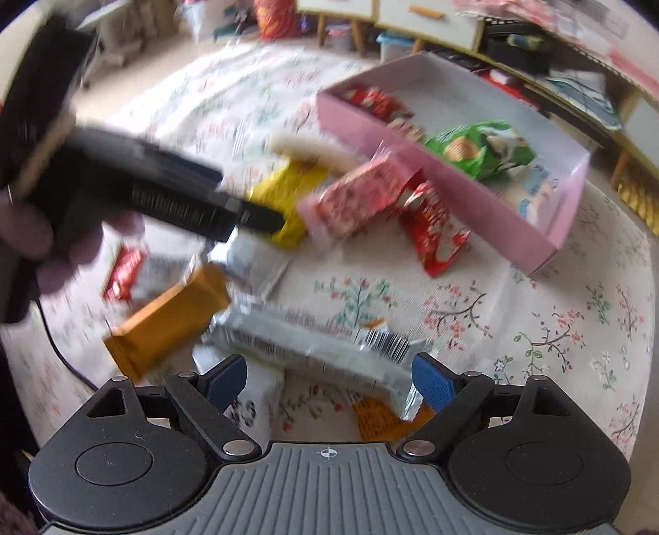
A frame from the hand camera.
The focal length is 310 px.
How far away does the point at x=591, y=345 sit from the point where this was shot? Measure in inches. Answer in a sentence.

Looking through the camera, the point at x=591, y=345 is about 8in away.

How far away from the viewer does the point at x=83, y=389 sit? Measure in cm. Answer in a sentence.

Seen from the camera, the point at x=83, y=389 lies at a depth of 18cm.

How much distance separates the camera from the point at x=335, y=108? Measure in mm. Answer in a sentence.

Along the camera's viewing axis, the point at x=335, y=108 is 250mm out.

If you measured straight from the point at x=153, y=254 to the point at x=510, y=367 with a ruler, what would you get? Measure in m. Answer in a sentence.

The distance of the point at x=153, y=254 from the point at x=510, y=367 is about 0.30m.

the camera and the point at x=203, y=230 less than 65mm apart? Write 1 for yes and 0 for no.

0

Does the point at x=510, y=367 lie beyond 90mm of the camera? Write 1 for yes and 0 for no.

1

